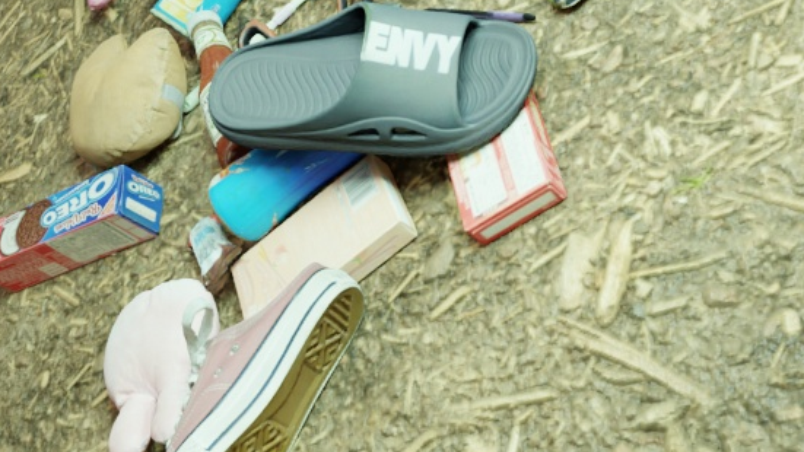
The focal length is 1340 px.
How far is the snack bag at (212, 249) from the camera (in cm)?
114.0
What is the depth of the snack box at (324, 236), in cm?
106.3
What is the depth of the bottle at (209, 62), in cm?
123.6
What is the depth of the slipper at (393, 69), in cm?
101.4
